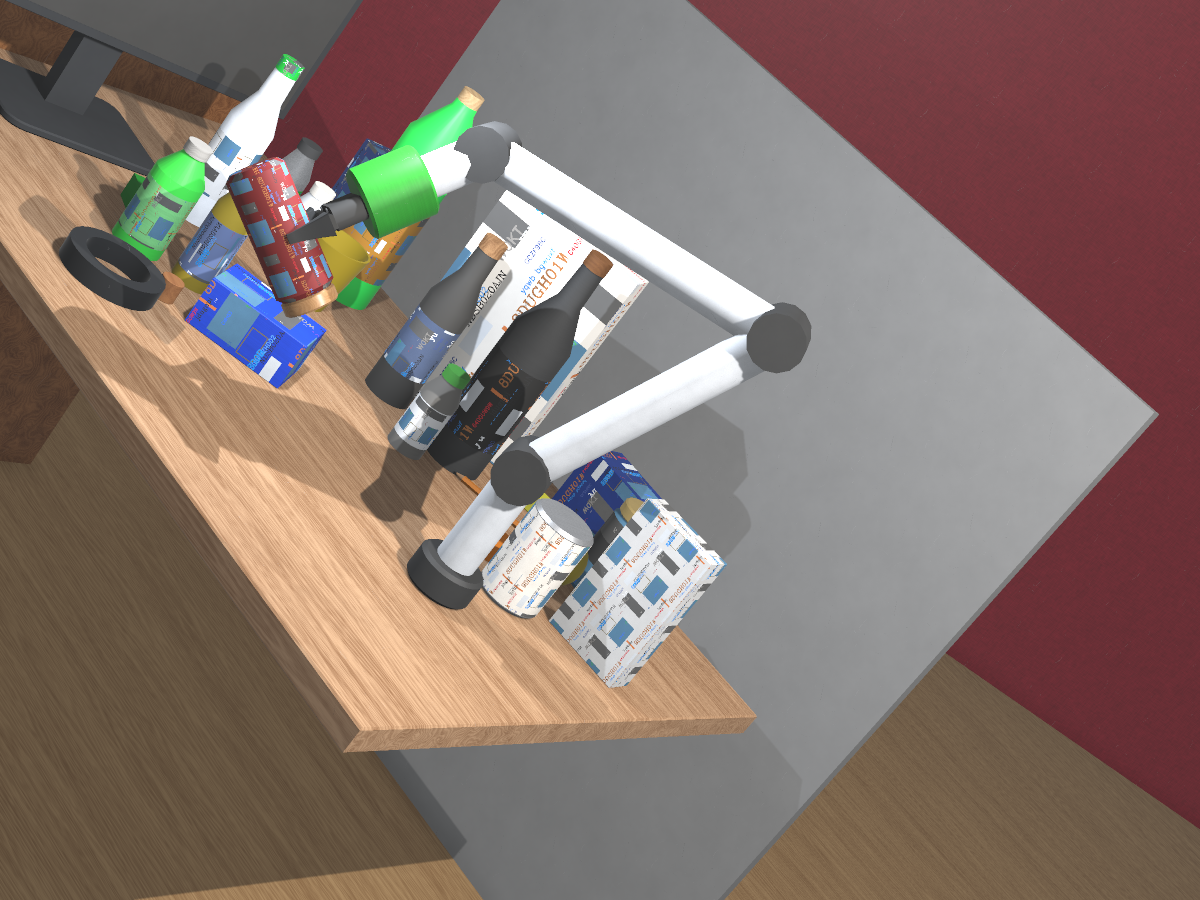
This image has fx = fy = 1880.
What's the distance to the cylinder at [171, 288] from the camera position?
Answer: About 2.02m from the camera.
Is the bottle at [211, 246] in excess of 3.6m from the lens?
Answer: No
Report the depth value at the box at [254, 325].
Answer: About 2.02m.
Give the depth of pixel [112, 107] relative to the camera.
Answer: About 2.40m.
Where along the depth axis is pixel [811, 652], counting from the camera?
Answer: 2.48m.
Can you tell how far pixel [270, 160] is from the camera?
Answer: Somewhere near 1.80m.
